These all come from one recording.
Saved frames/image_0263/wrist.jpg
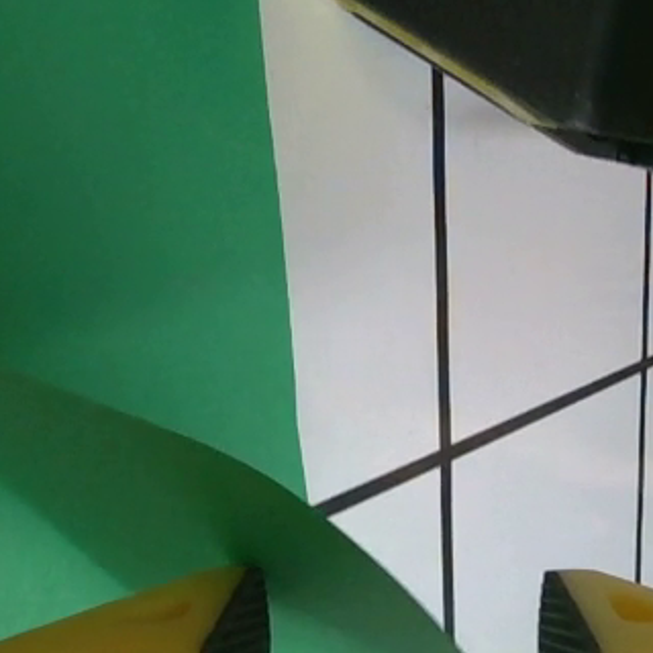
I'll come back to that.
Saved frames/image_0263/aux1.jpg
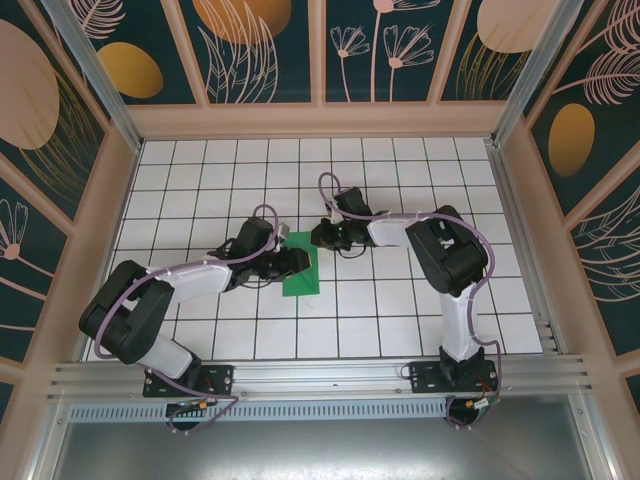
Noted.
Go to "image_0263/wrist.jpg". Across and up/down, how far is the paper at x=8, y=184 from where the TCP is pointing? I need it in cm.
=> Roughly 5.4 centimetres left and 3.9 centimetres up.
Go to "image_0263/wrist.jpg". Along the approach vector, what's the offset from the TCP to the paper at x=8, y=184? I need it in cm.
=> 3.6 centimetres along the approach axis.
